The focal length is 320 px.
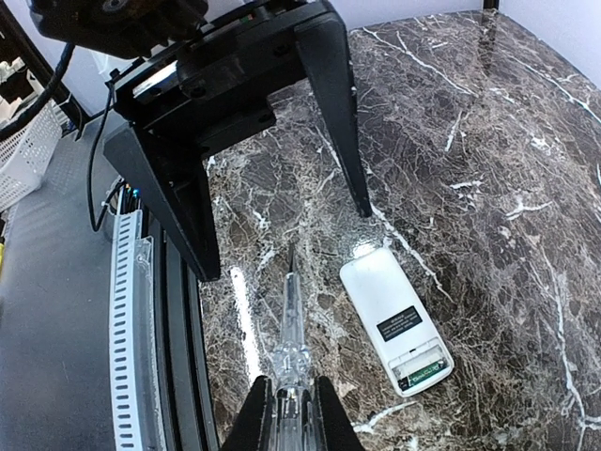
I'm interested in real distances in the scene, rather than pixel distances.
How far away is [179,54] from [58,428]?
431 mm

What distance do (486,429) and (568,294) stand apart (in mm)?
155

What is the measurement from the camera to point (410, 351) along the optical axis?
240 mm

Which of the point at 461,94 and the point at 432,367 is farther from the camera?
the point at 461,94

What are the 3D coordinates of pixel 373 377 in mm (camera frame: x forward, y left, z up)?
(251, -71, -130)

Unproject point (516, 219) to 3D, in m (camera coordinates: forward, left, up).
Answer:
(0.288, -0.242, 0.007)

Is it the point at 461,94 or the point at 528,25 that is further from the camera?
the point at 528,25

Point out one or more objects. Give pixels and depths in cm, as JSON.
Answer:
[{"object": "remote", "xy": [387, 305], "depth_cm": 26.4}]

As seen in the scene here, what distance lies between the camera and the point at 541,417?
0.618ft

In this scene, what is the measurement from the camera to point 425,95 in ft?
1.34

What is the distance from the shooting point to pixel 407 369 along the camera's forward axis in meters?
0.24

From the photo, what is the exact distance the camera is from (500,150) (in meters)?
0.33

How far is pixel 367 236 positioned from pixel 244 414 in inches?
10.63

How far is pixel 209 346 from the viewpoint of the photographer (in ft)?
0.98

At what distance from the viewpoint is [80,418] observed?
275 millimetres

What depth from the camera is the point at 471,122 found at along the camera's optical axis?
0.37 metres

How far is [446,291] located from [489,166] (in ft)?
0.55
